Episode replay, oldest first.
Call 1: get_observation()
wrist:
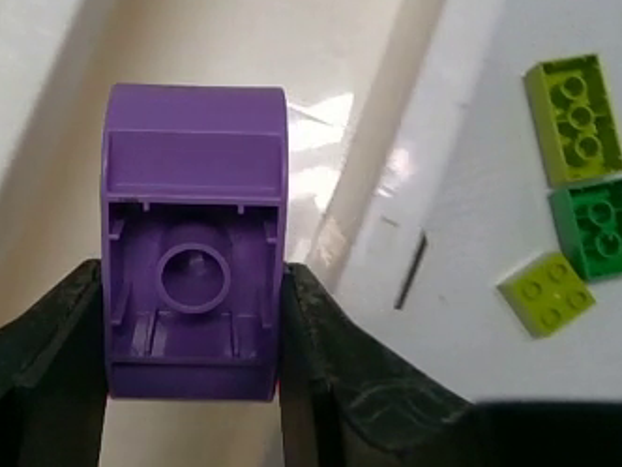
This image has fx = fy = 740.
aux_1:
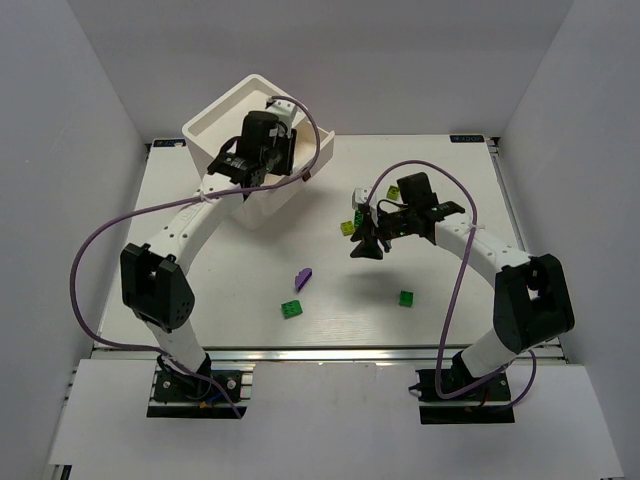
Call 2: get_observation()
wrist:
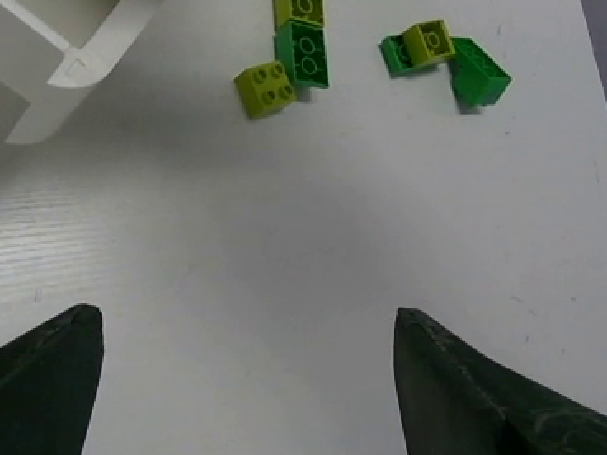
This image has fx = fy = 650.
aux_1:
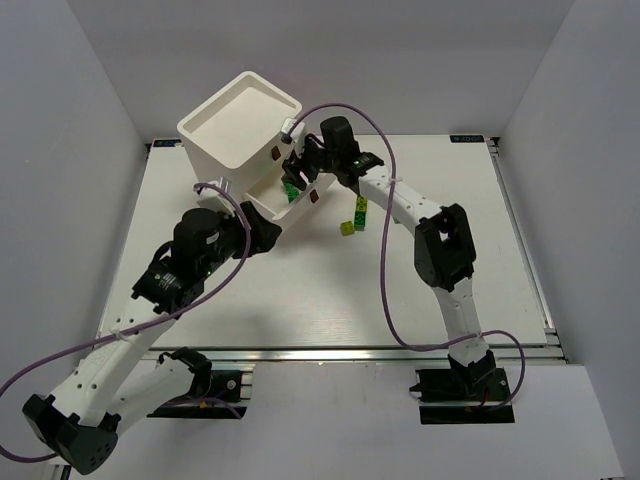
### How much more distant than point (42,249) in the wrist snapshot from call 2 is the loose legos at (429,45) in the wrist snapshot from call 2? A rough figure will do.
Around 7 inches.

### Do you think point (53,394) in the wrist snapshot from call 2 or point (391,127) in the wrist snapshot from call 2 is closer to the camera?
Point (53,394) in the wrist snapshot from call 2.

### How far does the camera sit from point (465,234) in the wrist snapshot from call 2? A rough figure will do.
Around 23 inches.

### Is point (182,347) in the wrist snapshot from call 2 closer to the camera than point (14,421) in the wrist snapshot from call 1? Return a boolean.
False

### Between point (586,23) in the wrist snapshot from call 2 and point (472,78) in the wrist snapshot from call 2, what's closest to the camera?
Point (472,78) in the wrist snapshot from call 2.

